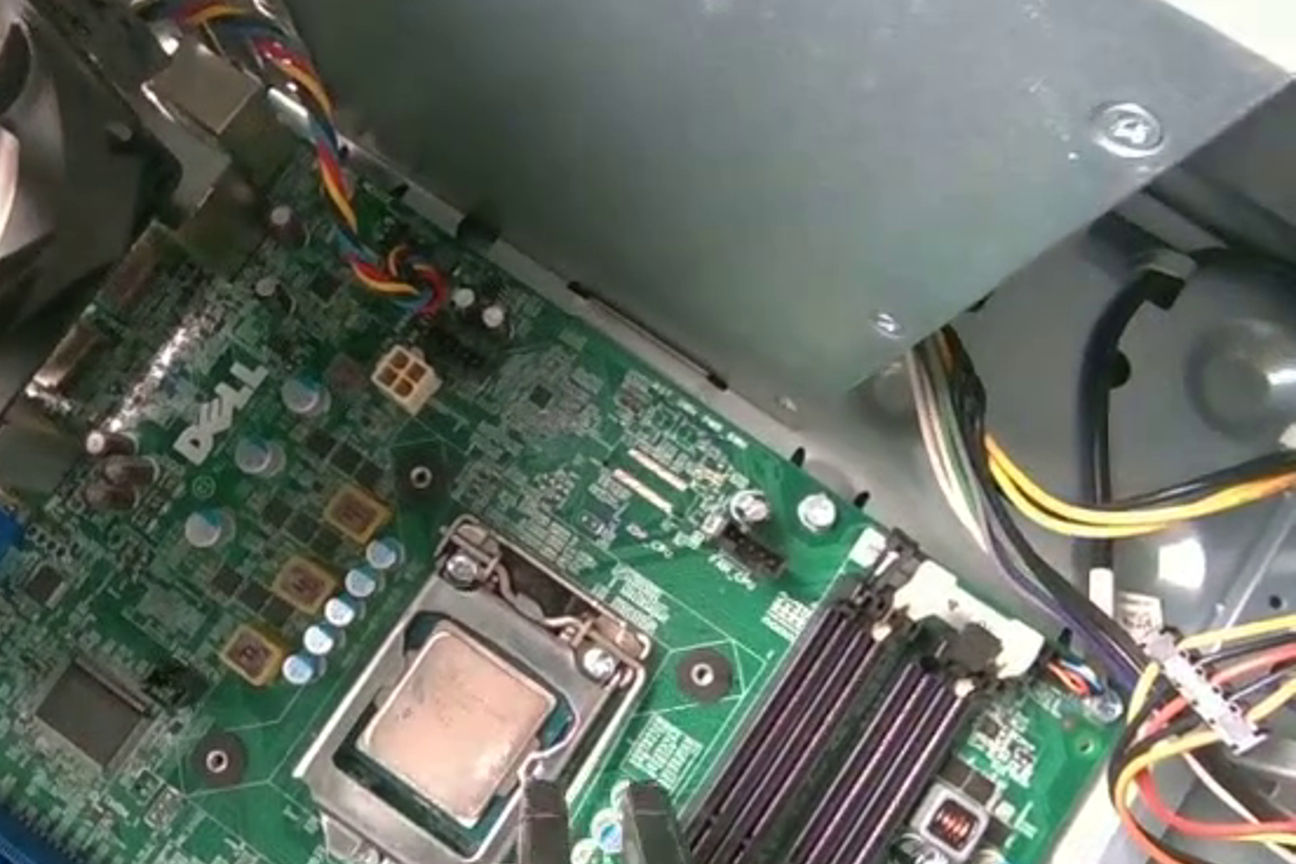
(1) With respect to the camera, is the green motherboard seen at (x=149, y=590) moved farther or closer when it's brought to the grey power-supply box seen at (x=733, y=99)?
Solution: closer
(2) To get to the cpu, must the green motherboard seen at (x=149, y=590) move right or left in the picture?
Solution: right
(3) If the cpu were picked up and set down at the grey power-supply box seen at (x=733, y=99), which way would it have moved across the image: left or right?
Solution: right
(4) Relative to where the grey power-supply box seen at (x=733, y=99) is in the frame, is the green motherboard seen at (x=149, y=590) up or down?
Solution: down
(5) With an aperture of 13 mm, is the gripper too narrow for the cpu?
Solution: Yes
(6) Versus the grey power-supply box seen at (x=733, y=99), is the cpu closer or farther in camera depth?
Solution: farther
